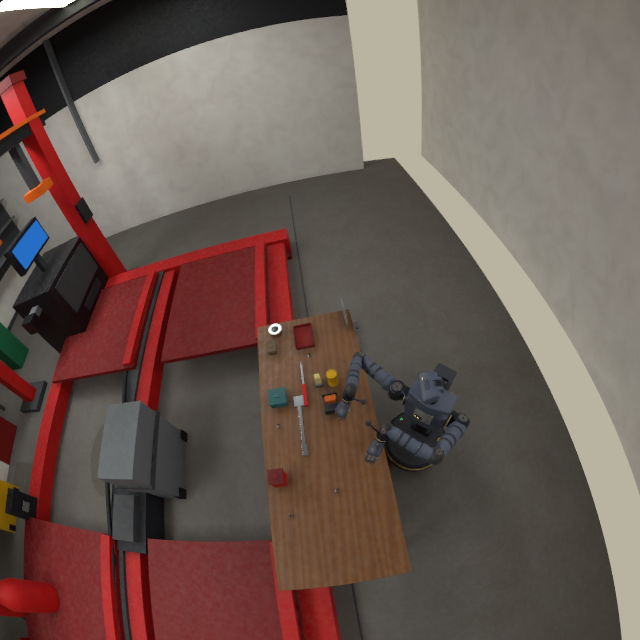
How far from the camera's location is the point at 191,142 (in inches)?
200.24

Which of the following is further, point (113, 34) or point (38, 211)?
point (38, 211)

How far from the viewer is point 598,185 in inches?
81.09

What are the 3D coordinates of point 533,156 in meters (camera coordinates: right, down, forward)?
(2.570, -1.968, 2.897)

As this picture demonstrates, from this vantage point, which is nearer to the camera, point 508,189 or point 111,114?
point 508,189

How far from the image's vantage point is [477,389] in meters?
2.923

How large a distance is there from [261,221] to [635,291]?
17.650 feet

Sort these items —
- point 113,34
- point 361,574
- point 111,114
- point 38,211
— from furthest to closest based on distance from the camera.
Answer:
point 38,211, point 111,114, point 113,34, point 361,574

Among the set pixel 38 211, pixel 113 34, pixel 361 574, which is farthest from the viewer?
pixel 38 211

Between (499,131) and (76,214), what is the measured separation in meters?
6.109

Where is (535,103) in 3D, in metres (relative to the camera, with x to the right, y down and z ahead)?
(2.461, -2.472, 2.468)

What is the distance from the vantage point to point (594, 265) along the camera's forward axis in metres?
2.421

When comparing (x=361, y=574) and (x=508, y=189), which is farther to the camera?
(x=508, y=189)

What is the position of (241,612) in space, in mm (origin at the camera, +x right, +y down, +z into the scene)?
(-595, 2216, 1651)

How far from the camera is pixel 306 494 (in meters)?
1.770

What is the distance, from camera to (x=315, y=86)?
465.1 centimetres

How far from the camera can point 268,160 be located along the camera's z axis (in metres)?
5.692

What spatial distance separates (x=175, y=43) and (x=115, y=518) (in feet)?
21.798

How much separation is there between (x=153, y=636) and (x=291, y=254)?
4.925 meters

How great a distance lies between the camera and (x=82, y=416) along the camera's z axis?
331.3cm

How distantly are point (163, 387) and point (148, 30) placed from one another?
5739 mm

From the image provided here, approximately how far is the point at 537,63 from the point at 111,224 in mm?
8159

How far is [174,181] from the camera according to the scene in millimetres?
5630
